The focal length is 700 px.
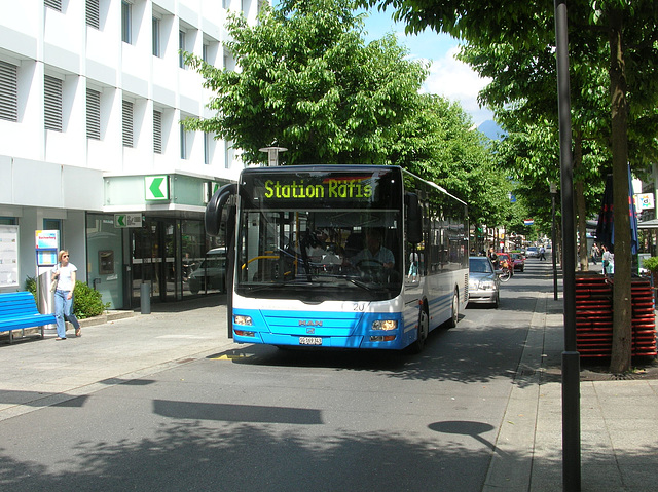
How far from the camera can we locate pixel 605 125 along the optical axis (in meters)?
13.7

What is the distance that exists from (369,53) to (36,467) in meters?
14.6

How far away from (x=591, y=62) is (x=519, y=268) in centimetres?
4598

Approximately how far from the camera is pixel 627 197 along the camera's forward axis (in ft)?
28.8

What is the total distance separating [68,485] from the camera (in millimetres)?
4992

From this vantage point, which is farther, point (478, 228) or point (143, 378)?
point (478, 228)

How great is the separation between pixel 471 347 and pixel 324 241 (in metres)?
4.28

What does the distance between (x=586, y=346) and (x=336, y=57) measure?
34.6 feet

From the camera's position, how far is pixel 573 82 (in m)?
11.3

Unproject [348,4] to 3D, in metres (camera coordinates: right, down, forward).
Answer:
(0.48, -6.09, 17.59)

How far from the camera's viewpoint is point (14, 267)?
1450cm

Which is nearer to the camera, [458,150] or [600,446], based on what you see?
[600,446]

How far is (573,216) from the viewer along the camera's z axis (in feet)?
15.8

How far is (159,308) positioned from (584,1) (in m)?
15.6

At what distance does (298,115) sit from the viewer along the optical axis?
690 inches

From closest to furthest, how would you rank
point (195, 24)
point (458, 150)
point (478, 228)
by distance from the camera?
point (195, 24), point (458, 150), point (478, 228)

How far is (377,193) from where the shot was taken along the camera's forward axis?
9.97 metres

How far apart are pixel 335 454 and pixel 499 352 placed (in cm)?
690

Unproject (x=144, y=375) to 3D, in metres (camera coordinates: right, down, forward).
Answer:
(-2.61, 1.83, 9.86)

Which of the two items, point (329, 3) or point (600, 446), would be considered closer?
point (600, 446)

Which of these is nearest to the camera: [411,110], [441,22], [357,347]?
[441,22]

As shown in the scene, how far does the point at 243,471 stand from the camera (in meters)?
5.32

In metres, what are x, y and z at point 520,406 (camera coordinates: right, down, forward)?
(2.15, 1.80, 7.82)
